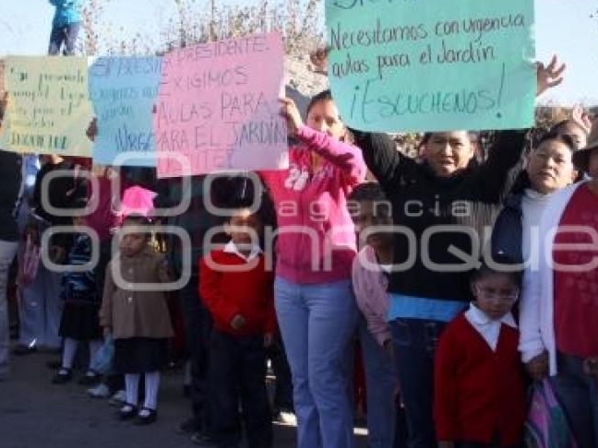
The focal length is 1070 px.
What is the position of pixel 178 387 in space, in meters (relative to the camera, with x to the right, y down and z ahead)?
(-0.91, 1.24, 8.09)

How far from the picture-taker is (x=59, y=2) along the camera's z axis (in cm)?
1474

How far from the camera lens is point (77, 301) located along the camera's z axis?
8.00 m

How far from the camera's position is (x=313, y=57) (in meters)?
5.02

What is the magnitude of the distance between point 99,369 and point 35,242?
150 cm

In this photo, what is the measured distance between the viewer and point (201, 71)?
5.89 metres

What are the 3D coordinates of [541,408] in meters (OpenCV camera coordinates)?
(0.93, 0.71, 4.10)

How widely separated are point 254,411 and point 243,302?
2.17ft

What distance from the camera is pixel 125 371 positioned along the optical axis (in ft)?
22.8

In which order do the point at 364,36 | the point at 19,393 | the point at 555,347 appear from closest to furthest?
the point at 555,347
the point at 364,36
the point at 19,393

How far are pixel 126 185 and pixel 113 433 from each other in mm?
1952

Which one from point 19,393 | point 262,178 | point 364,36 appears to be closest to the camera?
point 364,36

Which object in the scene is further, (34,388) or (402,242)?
(34,388)

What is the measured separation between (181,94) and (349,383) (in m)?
1.89

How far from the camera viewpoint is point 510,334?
434cm

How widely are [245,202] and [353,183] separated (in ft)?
3.70

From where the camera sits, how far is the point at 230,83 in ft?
18.5

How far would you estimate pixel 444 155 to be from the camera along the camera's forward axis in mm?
4583

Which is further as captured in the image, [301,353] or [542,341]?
[301,353]

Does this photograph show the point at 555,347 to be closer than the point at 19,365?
Yes

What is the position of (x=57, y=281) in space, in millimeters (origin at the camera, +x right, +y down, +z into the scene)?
(-2045, 489, 9054)

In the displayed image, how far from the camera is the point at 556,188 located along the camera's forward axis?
14.8 ft

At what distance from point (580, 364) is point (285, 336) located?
1780 mm
